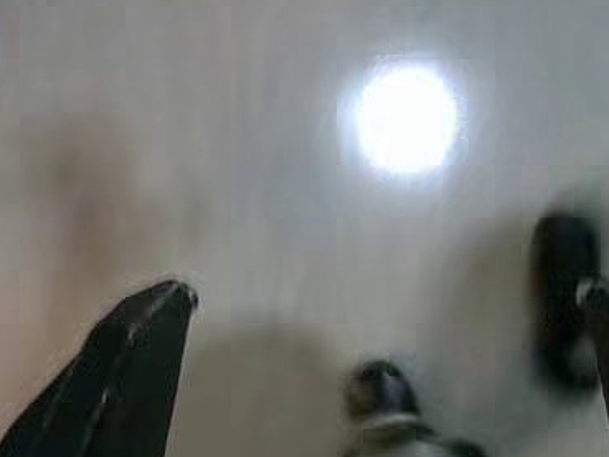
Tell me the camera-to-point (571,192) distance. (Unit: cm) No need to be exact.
67 centimetres

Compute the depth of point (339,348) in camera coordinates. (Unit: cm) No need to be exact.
66 centimetres

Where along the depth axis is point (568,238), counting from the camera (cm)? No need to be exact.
65 centimetres

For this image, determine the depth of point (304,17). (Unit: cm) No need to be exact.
64 centimetres

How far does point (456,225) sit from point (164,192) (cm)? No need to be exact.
29 centimetres

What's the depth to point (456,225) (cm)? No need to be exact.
66 centimetres

